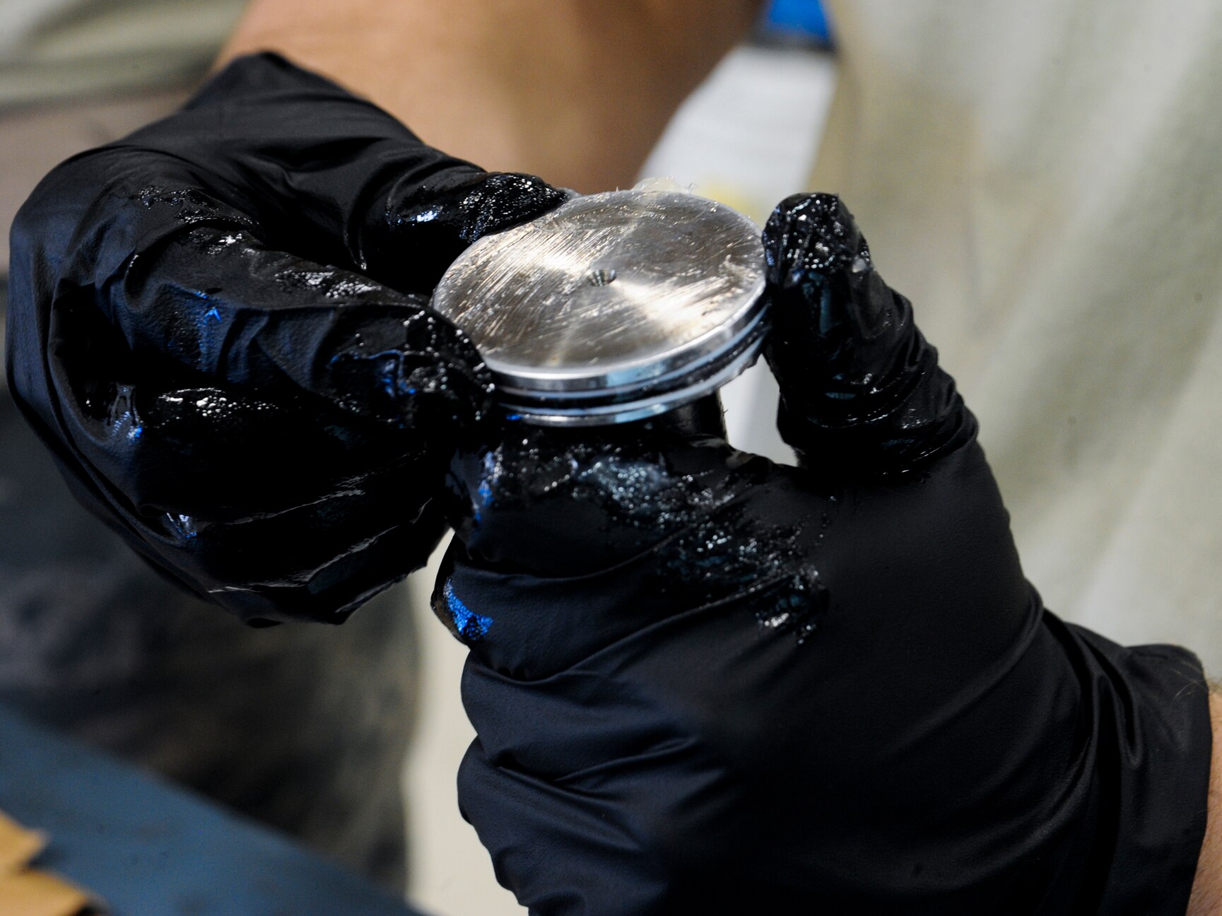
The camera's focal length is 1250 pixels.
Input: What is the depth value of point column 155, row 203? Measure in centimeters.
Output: 30 centimeters
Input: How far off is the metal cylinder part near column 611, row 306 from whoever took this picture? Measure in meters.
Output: 0.26 meters
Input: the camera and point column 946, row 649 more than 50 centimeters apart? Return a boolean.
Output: false
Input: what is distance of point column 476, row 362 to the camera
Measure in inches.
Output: 10 inches
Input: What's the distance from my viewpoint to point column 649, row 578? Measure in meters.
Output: 0.26 meters
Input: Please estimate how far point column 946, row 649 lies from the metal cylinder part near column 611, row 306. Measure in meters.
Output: 0.10 meters
